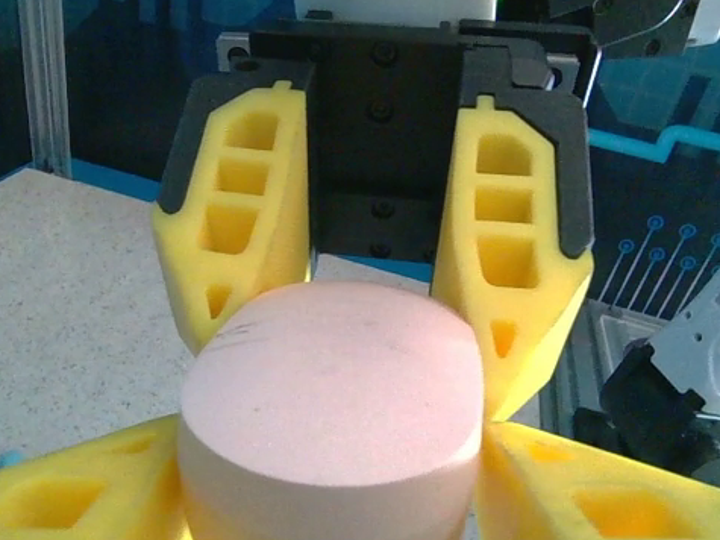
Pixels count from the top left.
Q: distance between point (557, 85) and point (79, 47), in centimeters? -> 78.1 centimeters.
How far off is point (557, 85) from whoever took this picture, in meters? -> 0.145 meters.
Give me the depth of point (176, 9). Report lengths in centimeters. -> 69.8 centimeters.
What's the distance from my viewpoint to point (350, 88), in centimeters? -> 14.4 centimeters.
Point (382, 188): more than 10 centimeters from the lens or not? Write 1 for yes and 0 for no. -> 1
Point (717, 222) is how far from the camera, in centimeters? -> 68.6 centimeters.
